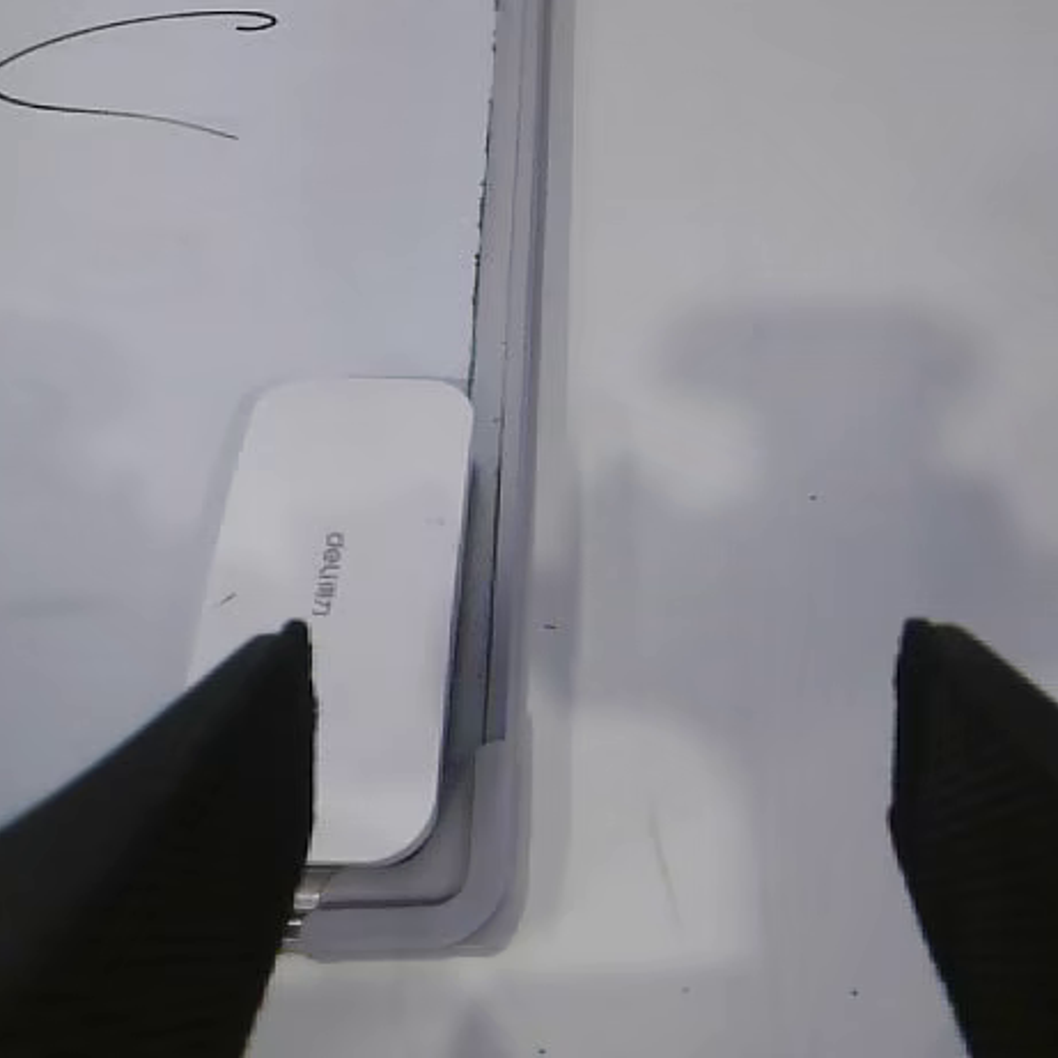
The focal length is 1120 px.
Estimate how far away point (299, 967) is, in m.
0.267
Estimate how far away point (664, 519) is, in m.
0.336
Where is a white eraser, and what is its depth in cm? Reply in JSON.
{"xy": [347, 494], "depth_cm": 29.3}
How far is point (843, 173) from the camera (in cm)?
41.1
